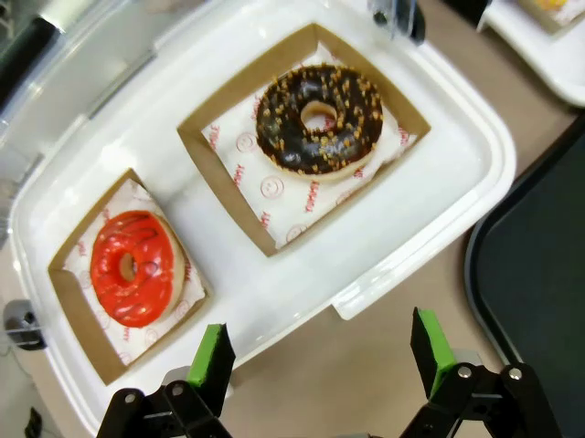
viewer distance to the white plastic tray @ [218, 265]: 25.4 cm
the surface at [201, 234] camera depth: 26.2 cm
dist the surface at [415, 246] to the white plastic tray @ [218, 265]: 14.7 cm
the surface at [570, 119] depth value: 21.0 cm
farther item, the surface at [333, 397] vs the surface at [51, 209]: the surface at [51, 209]
